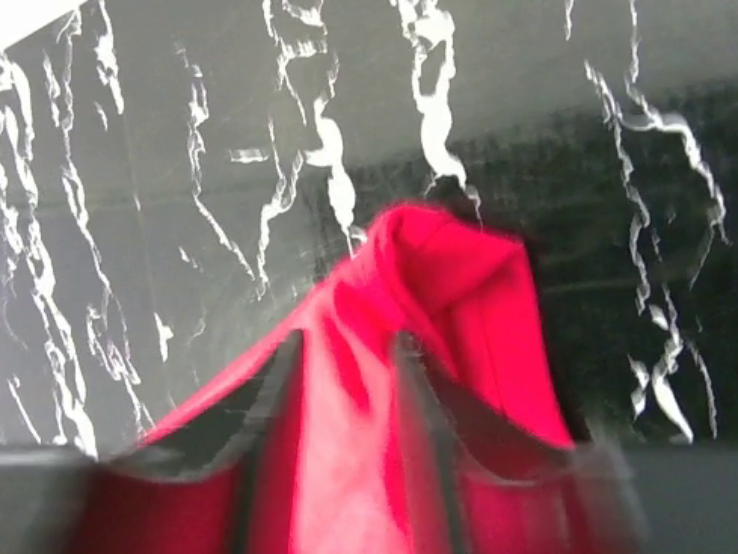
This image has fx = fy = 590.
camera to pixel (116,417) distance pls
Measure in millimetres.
Approx. 250 millimetres.
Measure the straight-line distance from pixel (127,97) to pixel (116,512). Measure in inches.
Approx. 8.0 inches.
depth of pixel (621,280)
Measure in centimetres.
Approx. 13.2 centimetres.
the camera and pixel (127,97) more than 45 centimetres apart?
Nope.
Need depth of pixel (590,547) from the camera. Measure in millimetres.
Approx. 34 millimetres.
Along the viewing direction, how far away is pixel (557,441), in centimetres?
Approx. 14.3 centimetres.
